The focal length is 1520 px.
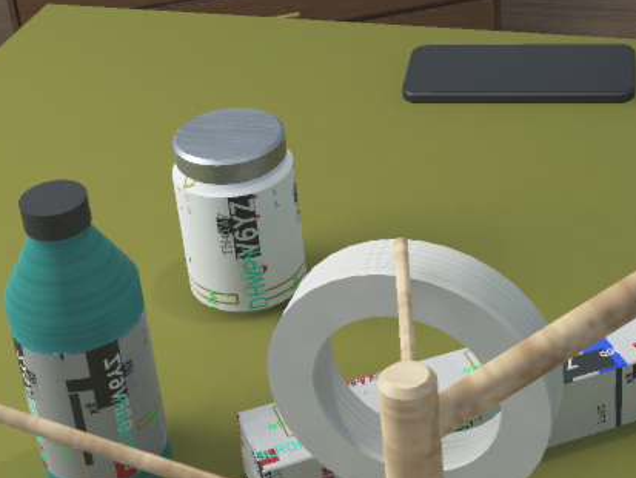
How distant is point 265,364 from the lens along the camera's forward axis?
801mm

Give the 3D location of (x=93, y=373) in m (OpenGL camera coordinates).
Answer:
(-0.100, -0.060, -0.678)

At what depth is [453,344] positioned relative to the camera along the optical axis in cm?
80.1

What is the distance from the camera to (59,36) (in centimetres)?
116.9

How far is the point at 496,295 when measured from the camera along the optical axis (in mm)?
568

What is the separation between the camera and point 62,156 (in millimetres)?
1009

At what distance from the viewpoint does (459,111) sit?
1.010 meters

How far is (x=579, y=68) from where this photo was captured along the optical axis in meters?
1.027

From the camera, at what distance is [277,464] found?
68.0 centimetres

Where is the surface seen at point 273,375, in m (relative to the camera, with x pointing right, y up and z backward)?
(-0.018, -0.054, -0.611)

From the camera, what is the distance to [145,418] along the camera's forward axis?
70.8 cm
